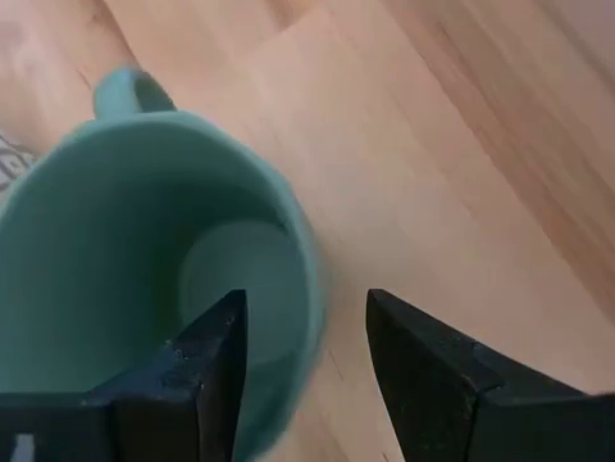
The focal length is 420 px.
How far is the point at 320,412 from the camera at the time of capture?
0.174 metres

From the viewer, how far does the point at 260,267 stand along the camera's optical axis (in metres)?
0.182

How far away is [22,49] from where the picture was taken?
229mm

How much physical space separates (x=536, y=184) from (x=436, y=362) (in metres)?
0.128

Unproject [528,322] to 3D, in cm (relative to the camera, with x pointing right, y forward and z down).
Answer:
(8.4, 16.6, 3.5)

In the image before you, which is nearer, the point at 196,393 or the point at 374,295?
the point at 196,393

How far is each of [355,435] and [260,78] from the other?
0.165 meters

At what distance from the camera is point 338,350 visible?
0.579 feet

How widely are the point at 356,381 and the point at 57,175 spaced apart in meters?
0.135

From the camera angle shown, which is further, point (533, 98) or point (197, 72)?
point (197, 72)

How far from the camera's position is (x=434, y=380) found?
7.3 cm

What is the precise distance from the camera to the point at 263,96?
0.651ft

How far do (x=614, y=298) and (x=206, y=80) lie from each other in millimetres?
197

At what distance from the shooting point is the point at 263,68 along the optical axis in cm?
20.0

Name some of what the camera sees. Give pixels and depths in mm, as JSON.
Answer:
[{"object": "handle", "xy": [128, 90], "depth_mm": 115}]

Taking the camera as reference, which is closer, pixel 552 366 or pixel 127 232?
pixel 127 232

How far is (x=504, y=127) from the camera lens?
178mm

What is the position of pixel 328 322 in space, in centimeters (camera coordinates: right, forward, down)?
(0.9, 17.9, 3.9)
